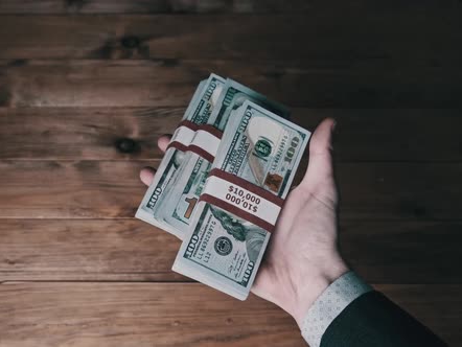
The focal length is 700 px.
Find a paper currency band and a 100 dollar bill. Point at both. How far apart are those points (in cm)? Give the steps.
Paper currency band: pixel (243, 203), depth ≈ 59.1 cm
100 dollar bill: pixel (223, 228), depth ≈ 59.5 cm
Difference across the image ≈ 2.7 cm
Depth difference = 59.5 - 59.1 = 0.4 cm
Straight-line distance = √(difference across the image² + depth difference²) = √(2.7² + 0.4²) = 2.7 cm
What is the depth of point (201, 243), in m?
0.587
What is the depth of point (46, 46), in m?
0.761
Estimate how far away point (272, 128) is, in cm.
62.5
